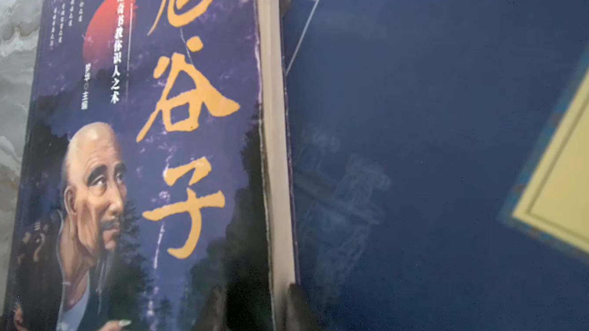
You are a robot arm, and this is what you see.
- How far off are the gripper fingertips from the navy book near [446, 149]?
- 7.2 centimetres.
